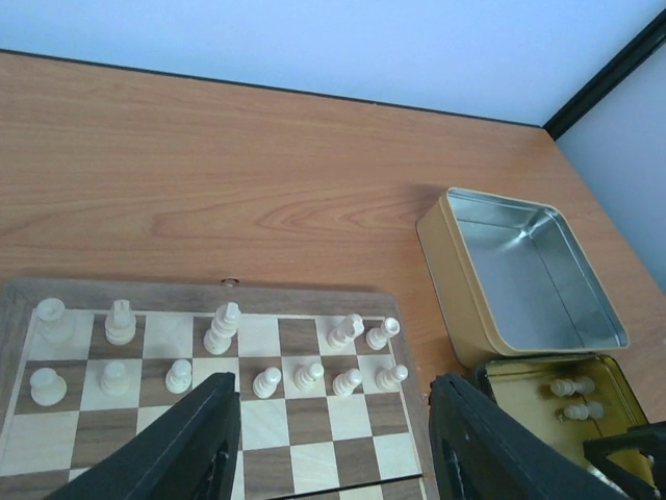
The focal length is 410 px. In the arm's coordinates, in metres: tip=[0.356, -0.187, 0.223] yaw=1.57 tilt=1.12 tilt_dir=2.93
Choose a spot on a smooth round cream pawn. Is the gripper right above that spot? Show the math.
Smooth round cream pawn: pixel (47, 384)
Going straight down, the gripper lands at: (199, 494)
Gap right in the image ≈ -0.093 m
Gap up in the image ≈ 0.041 m
Image right, in the arm's axes = (cos(yaw), sin(yaw)) = (cos(1.57), sin(1.57)) = (0.001, 1.000)
Image up, in the arm's axes = (-sin(yaw), cos(yaw)) = (-1.000, 0.001)
Move = gap right * image right + gap up * image up = -0.093 * (0.001, 1.000) + 0.041 * (-1.000, 0.001) = (-0.041, -0.093) m
New position = tip + move = (0.356, -0.187) + (-0.041, -0.093) = (0.315, -0.280) m
Distance to move = sqrt((-0.041)^2 + (-0.093)^2) = 0.102 m
Lined up (within 0.02 m)? 0.102 >= 0.02, so no
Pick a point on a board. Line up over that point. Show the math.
Board: pixel (313, 443)
Going straight down, the gripper lands at: (199, 494)
Gap right in the image ≈ 0.065 m
Gap up in the image ≈ 0.031 m
Image right, in the arm's axes = (cos(yaw), sin(yaw)) = (cos(1.57), sin(1.57)) = (0.001, 1.000)
Image up, in the arm's axes = (-sin(yaw), cos(yaw)) = (-1.000, 0.001)
Move = gap right * image right + gap up * image up = 0.065 * (0.001, 1.000) + 0.031 * (-1.000, 0.001) = (-0.031, 0.065) m
New position = tip + move = (0.356, -0.187) + (-0.031, 0.065) = (0.325, -0.122) m
Distance to move = sqrt((-0.031)^2 + 0.065^2) = 0.072 m
Lined up already (within 0.02 m)? 0.072 >= 0.02, so no
